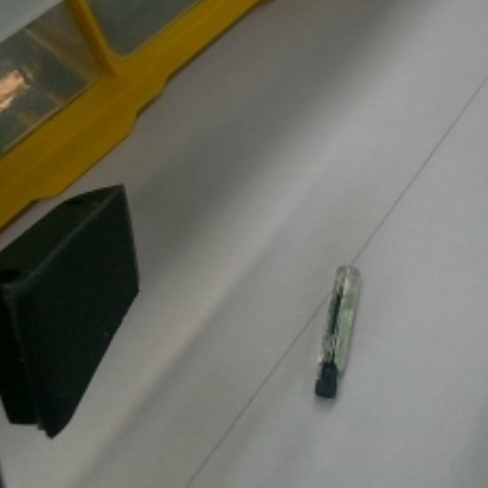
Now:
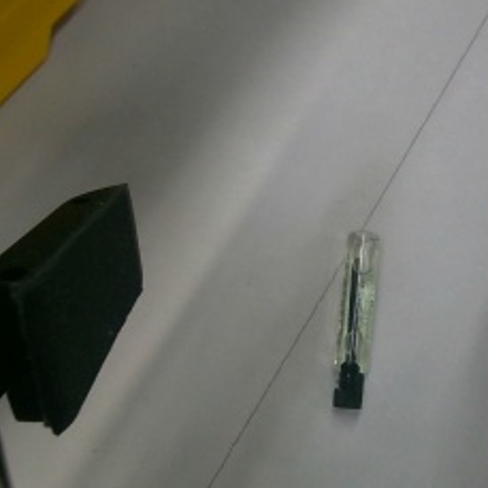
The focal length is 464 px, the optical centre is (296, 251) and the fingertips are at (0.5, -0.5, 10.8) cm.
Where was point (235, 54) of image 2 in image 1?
[266, 134]
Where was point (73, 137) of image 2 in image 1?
[142, 189]
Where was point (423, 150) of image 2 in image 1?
[402, 210]
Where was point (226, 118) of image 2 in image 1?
[254, 180]
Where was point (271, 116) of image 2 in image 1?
[288, 180]
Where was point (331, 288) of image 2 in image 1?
[322, 307]
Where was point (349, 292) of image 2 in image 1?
[333, 310]
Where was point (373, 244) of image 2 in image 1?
[356, 276]
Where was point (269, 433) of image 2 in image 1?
[264, 412]
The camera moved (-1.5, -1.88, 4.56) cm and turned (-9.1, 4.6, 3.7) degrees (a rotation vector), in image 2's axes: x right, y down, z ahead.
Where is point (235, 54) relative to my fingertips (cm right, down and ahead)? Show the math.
Same point in image 1: (266, 134)
Lens distortion: small
With the camera's turn undone = (266, 134) rotated by (9.1, -4.6, -3.7) degrees = (215, 54)
Shift in x = 215 - 235 = -20 px
Pixels from centre = 215 - 296 = -81 px
Depth = (focal length * move right - pixels from centre * move ahead) / shift = (464 * (-1.5) - (-81) * 4.56) / (-20) = (-696 - (-369.36)) / (-20) = -326.64 / (-20) = 16.3 cm
Right of the camera = (x - centre x) * depth / focal length = (235 - 296) * 16.3 / 464 = -2.1 cm
Down from the camera = (y - centre y) * depth / focal length = (54 - 251) * 16.3 / 464 = -6.9 cm
From the fingertips = (right, down, depth) - fingertips = (-2.1, -6.9, 16.3) - (0.5, -0.5, 10.8) = (-2.6, -6.4, 5.5) cm
Would the fingertips close on that exact spot? no
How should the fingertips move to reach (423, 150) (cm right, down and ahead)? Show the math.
Same point in image 1: (402, 210)
Lens distortion: small
With the camera's turn undone = (402, 210) rotated by (9.1, -4.6, -3.7) degrees = (360, 129)
Shift in x = 360 - 423 = -63 px
Pixels from centre = 360 - 296 = 64 px
Depth = (focal length * move right - pixels from centre * move ahead) / shift = (464 * (-1.5) - 64 * 4.56) / (-63) = (-696 - 291.84) / (-63) = -987.84 / (-63) = 15.7 cm
Right of the camera = (x - centre x) * depth / focal length = (423 - 296) * 15.7 / 464 = 4.3 cm
Down from the camera = (y - centre y) * depth / focal length = (150 - 251) * 15.7 / 464 = -3.4 cm
From the fingertips = (right, down, depth) - fingertips = (4.3, -3.4, 15.7) - (0.5, -0.5, 10.8) = (3.8, -2.9, 4.9) cm
Would the fingertips close on that exact spot? no
